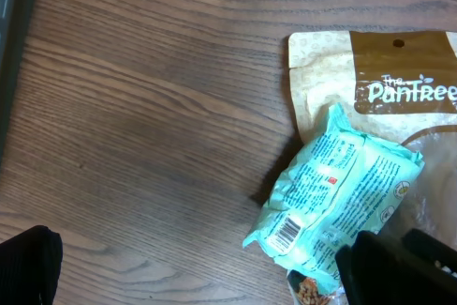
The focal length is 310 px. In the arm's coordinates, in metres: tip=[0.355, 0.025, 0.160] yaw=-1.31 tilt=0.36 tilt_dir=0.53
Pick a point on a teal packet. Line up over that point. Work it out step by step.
Teal packet: at (347, 177)
Spot straight below the gripper: (219, 154)
Error right in the picture ≈ 0.090 m
Error up in the picture ≈ -0.005 m
Picture right, in the arm's axes = (cos(yaw), sin(yaw)) = (cos(-1.31), sin(-1.31)) = (0.258, -0.966)
Picture up, in the arm's axes = (-sin(yaw), cos(yaw)) = (0.966, 0.258)
Move = error right × picture right + error up × picture up = 0.090 × (0.258, -0.966) + (-0.005) × (0.966, 0.258) = (0.018, -0.088) m
New position = tip + move = (0.355, 0.025) + (0.018, -0.088) = (0.373, -0.063) m
Distance to move = √(0.018² + (-0.088)²) = 0.090 m
Lined up already (within 0.02 m)? 0.090 ≥ 0.02, so no
